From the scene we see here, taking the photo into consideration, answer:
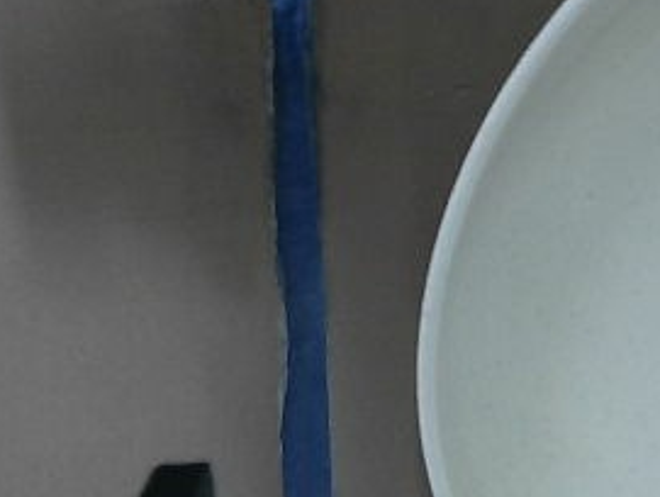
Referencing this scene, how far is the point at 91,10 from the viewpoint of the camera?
0.20 metres

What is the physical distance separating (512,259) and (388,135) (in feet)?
0.12

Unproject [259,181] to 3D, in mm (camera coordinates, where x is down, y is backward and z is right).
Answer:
(-12, -211, -13)

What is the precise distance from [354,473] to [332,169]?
0.07m

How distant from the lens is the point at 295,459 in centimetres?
23.3

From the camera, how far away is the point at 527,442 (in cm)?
23.9

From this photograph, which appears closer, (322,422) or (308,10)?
(308,10)

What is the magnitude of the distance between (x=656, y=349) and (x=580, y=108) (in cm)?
5.7

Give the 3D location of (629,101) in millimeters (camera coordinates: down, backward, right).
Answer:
(-29, -217, 58)

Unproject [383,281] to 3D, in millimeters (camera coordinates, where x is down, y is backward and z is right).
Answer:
(6, -222, 11)

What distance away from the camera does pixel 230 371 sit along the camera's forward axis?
0.733 feet

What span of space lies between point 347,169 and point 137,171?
1.48 inches

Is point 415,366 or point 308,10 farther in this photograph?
point 415,366

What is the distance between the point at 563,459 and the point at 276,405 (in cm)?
6.4

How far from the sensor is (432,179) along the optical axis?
21.5 centimetres

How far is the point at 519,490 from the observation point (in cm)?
24.0

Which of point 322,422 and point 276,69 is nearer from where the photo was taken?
point 276,69

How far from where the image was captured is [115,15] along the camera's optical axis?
0.20 meters

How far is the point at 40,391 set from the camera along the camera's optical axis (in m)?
0.22

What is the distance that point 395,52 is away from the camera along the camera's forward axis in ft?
0.68

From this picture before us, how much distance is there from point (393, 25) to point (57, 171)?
0.06 metres
